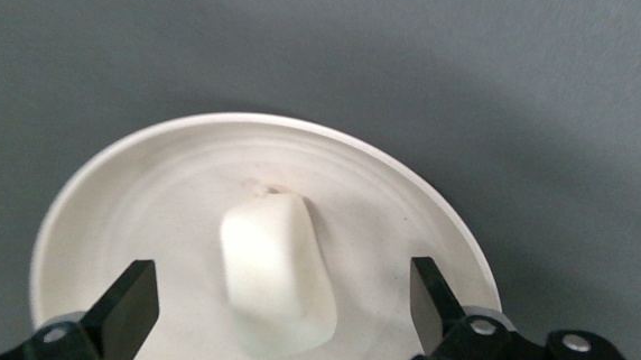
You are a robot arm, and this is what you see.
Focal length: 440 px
**Question:** If the hand keeps moving straight where it points, how far until the fingertips are level with the round cream plate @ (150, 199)?
**Answer:** Still 2.9 cm.

**Question:** how far is the round cream plate off the gripper centerline, left or right?
**Answer:** Estimate: 6.1 cm left.

